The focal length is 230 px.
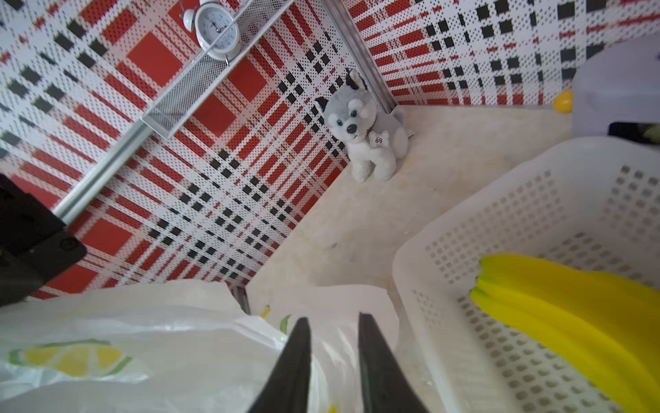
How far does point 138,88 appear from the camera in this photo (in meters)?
0.483

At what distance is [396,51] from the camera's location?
0.601 meters

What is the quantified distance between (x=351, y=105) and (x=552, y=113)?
0.358 m

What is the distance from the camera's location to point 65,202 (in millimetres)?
475

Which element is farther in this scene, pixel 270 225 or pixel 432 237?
pixel 270 225

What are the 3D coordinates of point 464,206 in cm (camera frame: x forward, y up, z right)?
(29.6, -0.4, 16.9)

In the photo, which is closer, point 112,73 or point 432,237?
point 432,237

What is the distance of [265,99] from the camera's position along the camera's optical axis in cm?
60.7

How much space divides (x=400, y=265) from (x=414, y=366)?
0.138 meters

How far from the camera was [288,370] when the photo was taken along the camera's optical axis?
0.067 m

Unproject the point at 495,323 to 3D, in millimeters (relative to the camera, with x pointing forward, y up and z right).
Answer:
(295, -143, 209)

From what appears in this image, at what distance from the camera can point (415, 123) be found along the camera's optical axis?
63.4cm

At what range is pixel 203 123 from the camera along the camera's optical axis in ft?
1.834

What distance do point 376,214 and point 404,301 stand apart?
0.898 feet

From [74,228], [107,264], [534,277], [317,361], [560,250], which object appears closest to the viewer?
[317,361]

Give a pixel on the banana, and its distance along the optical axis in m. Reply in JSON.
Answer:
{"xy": [571, 307], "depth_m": 0.200}

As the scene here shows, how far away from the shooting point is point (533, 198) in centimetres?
28.6

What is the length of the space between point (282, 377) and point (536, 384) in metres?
0.325
